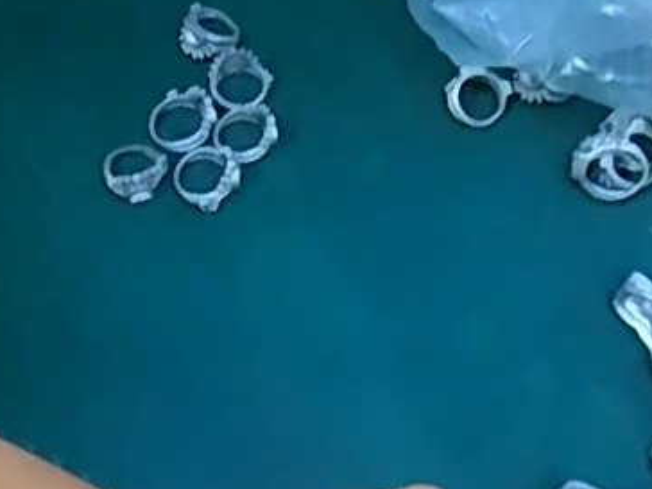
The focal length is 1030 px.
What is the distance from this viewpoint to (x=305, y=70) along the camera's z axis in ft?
1.257

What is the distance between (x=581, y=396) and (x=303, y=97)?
0.460 ft

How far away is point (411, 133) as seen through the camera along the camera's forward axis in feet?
1.208

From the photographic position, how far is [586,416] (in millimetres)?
321

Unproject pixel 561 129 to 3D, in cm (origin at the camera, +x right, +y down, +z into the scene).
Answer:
(8.1, -4.0, 37.0)

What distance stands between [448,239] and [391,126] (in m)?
0.050

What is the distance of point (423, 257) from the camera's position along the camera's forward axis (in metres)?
0.341

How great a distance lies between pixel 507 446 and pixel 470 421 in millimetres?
13

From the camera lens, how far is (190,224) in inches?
13.59

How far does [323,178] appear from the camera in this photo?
1.164 feet

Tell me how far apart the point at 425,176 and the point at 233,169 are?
0.215 feet

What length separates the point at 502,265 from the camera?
13.44 inches

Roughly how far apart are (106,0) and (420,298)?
0.561 ft

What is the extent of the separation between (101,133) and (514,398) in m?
0.165

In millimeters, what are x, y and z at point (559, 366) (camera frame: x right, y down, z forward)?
(72, 38, 328)

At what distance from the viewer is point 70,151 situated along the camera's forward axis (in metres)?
0.355

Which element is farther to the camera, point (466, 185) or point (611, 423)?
point (466, 185)

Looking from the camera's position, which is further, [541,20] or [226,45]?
[226,45]

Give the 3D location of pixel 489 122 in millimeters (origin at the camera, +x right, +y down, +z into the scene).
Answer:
(57, -43, 370)

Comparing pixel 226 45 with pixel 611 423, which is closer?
pixel 611 423

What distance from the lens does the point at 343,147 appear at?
0.363 meters
